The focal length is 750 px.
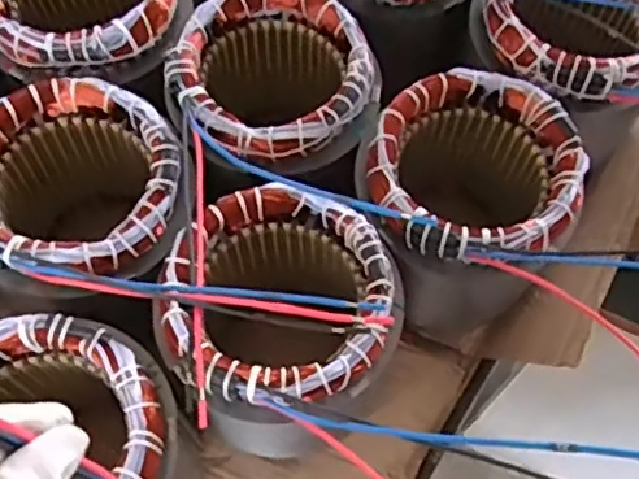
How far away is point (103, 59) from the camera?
53.5cm

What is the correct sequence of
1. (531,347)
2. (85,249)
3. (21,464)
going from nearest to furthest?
(21,464), (85,249), (531,347)

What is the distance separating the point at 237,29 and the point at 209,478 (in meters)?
0.338

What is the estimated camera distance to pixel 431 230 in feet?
1.503

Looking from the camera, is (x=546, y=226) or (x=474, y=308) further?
(x=474, y=308)

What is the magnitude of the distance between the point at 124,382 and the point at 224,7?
0.930ft

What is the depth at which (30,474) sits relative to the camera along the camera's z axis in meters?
0.259

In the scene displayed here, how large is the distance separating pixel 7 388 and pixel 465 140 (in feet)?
1.171

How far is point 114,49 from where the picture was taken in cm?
53.4

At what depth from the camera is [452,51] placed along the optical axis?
58.4 cm

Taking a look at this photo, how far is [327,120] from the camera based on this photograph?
499 millimetres

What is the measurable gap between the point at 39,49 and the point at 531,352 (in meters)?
0.426

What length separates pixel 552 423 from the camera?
108.6cm

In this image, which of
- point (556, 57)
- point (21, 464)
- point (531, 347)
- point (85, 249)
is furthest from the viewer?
point (531, 347)

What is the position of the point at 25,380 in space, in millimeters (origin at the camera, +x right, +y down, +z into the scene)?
(-180, 87, 461)

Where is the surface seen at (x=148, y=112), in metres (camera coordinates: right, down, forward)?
(-0.113, -0.085, 0.501)

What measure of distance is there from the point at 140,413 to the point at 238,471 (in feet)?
0.532

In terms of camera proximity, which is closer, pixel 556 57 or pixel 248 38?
pixel 556 57

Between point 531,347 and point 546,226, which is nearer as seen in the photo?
point 546,226

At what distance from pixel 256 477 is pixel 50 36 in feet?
1.137

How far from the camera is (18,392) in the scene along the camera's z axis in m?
0.462

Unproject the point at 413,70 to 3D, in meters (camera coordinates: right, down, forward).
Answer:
(0.077, -0.137, 0.603)

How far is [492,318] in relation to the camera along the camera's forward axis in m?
0.585
